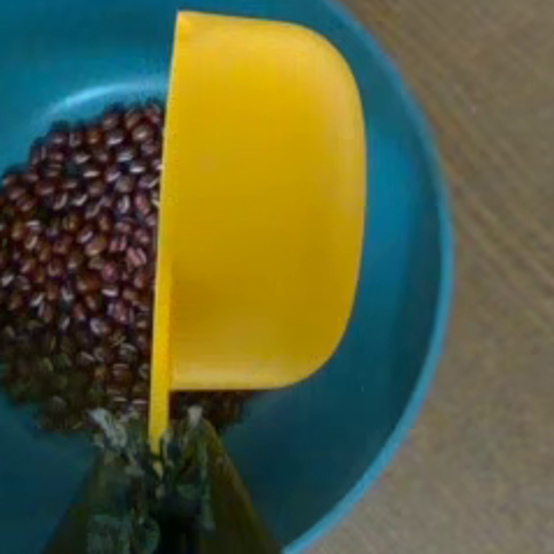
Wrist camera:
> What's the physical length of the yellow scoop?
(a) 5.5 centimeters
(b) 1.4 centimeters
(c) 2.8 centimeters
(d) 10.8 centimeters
a
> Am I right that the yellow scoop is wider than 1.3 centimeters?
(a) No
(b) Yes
b
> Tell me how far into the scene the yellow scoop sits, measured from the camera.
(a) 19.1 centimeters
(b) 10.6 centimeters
b
